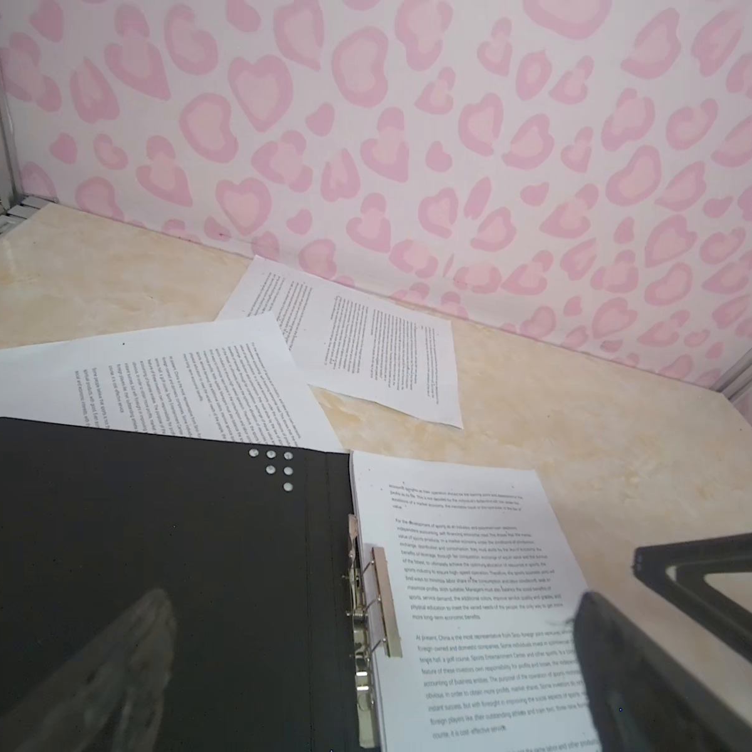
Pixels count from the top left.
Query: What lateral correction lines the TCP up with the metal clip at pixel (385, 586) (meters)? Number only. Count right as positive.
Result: +0.014
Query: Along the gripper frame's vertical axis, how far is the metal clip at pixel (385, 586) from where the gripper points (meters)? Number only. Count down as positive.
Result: +0.167
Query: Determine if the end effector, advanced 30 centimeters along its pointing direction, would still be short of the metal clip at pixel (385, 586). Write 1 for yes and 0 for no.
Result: 0
